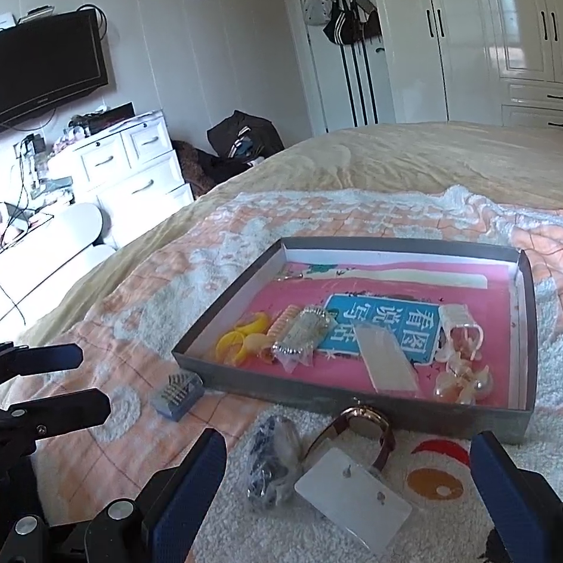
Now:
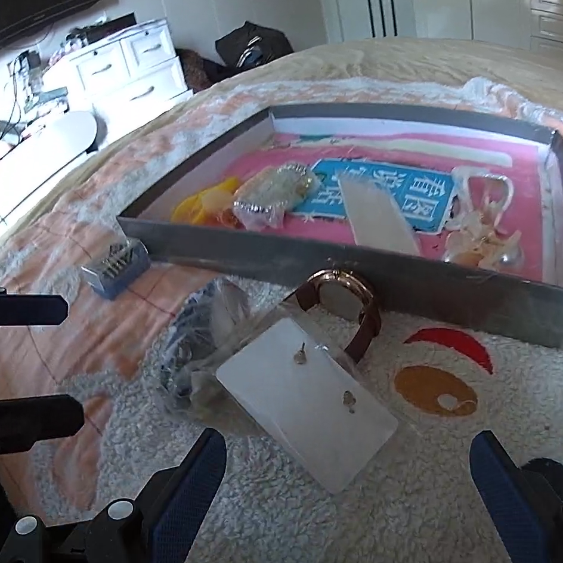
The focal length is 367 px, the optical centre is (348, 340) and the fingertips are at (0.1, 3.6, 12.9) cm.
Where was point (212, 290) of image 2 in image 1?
[273, 425]
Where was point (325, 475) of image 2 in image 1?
[370, 543]
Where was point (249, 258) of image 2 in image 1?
[292, 394]
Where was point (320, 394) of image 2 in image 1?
[362, 495]
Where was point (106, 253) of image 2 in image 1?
[167, 383]
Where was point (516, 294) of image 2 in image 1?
[485, 416]
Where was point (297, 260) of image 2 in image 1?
[330, 398]
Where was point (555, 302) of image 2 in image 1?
[513, 419]
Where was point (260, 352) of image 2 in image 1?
[320, 472]
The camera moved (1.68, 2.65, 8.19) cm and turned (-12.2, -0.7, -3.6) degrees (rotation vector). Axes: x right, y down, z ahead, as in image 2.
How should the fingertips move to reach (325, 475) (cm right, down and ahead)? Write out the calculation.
Same point in image 1: (370, 543)
Lens distortion: large, but it mostly cancels out here
Corrected for the turn = (370, 543) rotated by (12.2, 0.7, 3.6) degrees = (363, 452)
Disparity in x = 363 - 325 = 38 px
Pixels from centre = 363 - 348 = 15 px
Depth = (focal length * move right - pixels from centre * move ahead) / disparity = (367 * 1.68 - 15 * 8.19) / 38 = (616.56 - 122.85) / 38 = 493.71 / 38 = 13.0 cm
Right of the camera ~ -0.8 cm
Down from the camera ~ 5.0 cm
From the fingertips = (right, down, depth) - fingertips = (-0.8, 5.0, 13.0) - (0.1, 3.6, 12.9) = (-0.9, 1.4, 0.1) cm
If I closed now, would that point be between the fingertips? maybe
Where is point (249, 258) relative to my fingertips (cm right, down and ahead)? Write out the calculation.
Same point in image 1: (292, 394)
Lens distortion: too large to triangulate
Depth by eye ~ 19.8 cm
Right of the camera ~ -5.6 cm
Down from the camera ~ -4.6 cm
From the fingertips = (right, down, depth) - fingertips = (-5.6, -4.6, 19.8) - (0.1, 3.6, 12.9) = (-5.7, -8.2, 6.9) cm
If I closed now, would that point be between the fingertips? no
